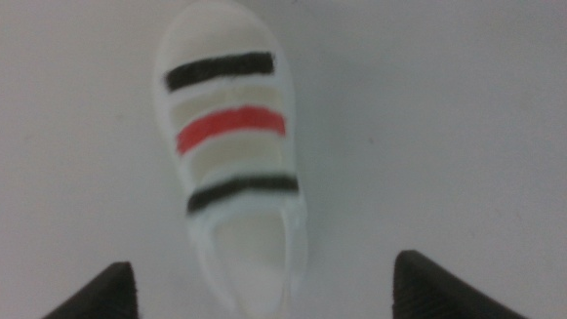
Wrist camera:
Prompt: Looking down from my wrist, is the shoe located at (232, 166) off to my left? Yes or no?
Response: Yes.

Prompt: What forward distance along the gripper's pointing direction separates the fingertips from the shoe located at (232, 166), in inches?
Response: 2

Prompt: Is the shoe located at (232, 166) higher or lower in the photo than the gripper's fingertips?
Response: Higher.

